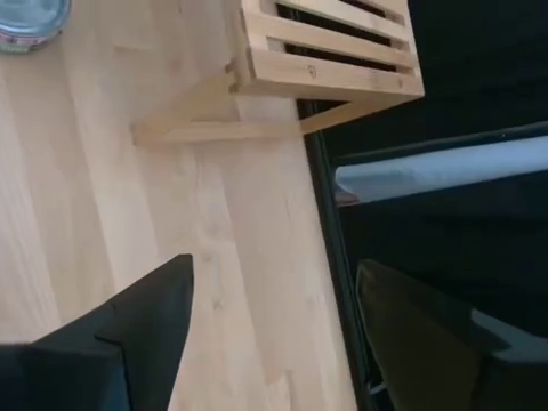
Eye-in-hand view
Given 20 centimetres, is pixel (252,162) nearer the camera than that? (yes/no)

No.

Is pixel (461,198) farther from the camera than pixel (48,53)? (yes/no)

Yes.

Next, the distance between pixel (461,198) and pixel (368,58). Give it in centimetres. Number only.

95.3

i need the depth for pixel (410,222)
Give it in centimetres. Number only.

126.9

